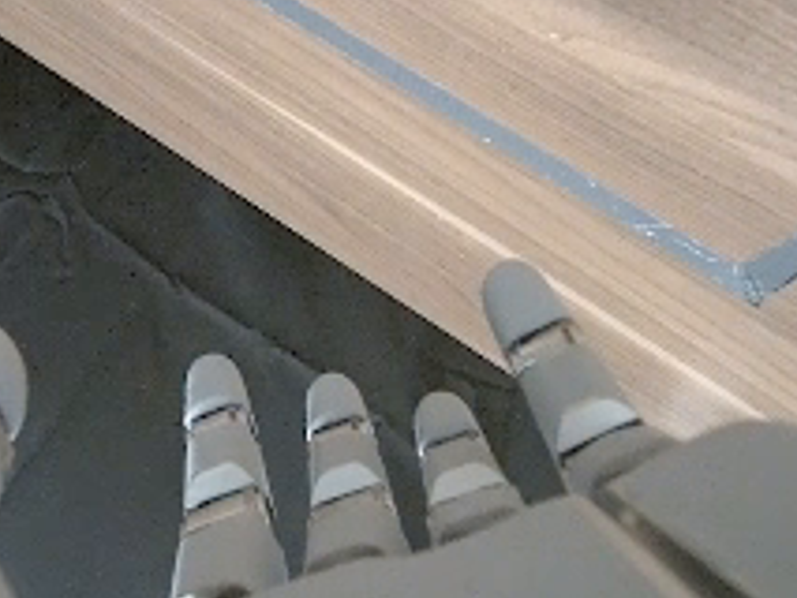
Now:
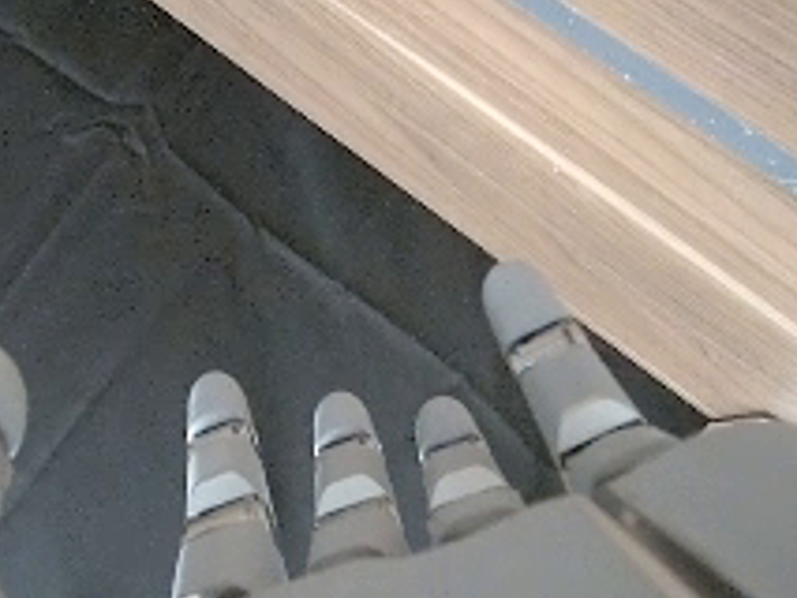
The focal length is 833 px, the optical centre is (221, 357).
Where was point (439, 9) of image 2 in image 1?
[322, 83]
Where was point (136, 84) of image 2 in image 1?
[53, 156]
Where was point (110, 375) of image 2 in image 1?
[41, 439]
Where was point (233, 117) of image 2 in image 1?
[148, 183]
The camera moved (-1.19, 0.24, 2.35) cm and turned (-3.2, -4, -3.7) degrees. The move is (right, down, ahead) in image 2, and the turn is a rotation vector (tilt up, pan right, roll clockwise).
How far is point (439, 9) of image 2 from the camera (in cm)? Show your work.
Same point in image 1: (322, 83)
Lens distortion: small, but non-square pixels can throw off triangulation
Estimated depth ≈ 38.6 cm
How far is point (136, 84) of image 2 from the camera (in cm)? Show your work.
Same point in image 1: (53, 156)
Lens distortion: small, but non-square pixels can throw off triangulation
Estimated depth ≈ 67.0 cm
